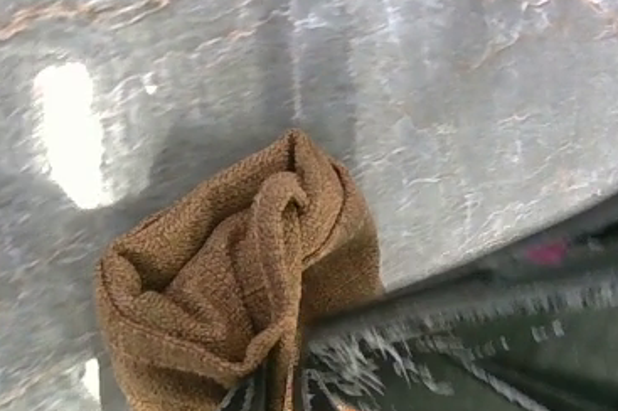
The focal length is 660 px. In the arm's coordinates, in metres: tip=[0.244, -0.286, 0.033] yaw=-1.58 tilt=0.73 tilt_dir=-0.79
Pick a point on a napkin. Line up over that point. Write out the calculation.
Napkin: pixel (216, 278)
Spot straight below the gripper: (276, 386)
Gap right in the image ≈ -0.008 m
Gap up in the image ≈ 0.024 m
Image right, in the arm's axes = (cos(yaw), sin(yaw)) = (cos(-1.58), sin(-1.58)) = (-0.009, -1.000)
Image up, in the arm's axes = (-sin(yaw), cos(yaw)) = (1.000, -0.009)
Move = gap right × image right + gap up × image up = -0.008 × (-0.009, -1.000) + 0.024 × (1.000, -0.009) = (0.024, 0.008) m
Goal = tip + move = (0.244, -0.286) + (0.024, 0.008) = (0.268, -0.278) m
Length of the move = √(0.024² + 0.008²) = 0.025 m
Lined up before the move (within 0.02 m)? 0.025 ≥ 0.02, so no
